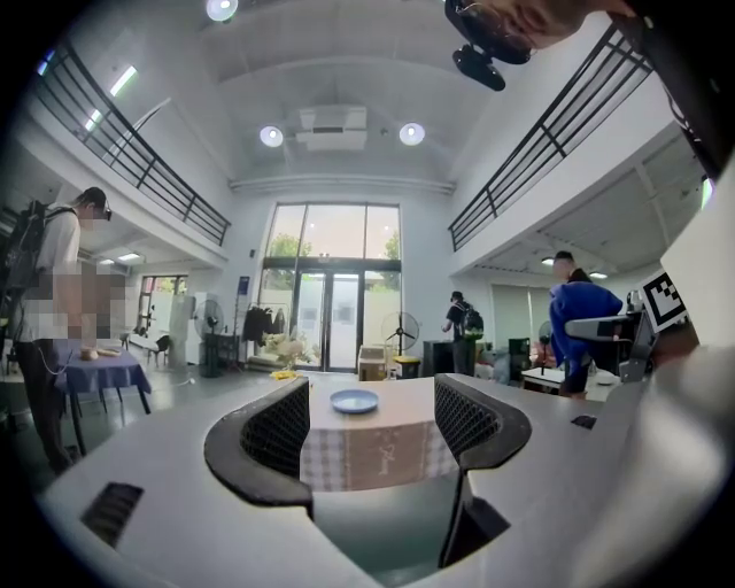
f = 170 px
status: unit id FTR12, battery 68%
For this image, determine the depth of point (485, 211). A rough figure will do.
2.9 metres

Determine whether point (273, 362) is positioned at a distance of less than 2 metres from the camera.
No

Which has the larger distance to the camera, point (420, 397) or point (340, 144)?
Point (340, 144)

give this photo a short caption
gripper facing a table in a bright hall

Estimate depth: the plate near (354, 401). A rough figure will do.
0.8 metres

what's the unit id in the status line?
FTR12

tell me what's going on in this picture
a fisheye view past two black gripper jaws shows a table with a dish on it, in a tall white hall with a few people standing around and railings on both sides.

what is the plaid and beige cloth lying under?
it's under a round blue plate.

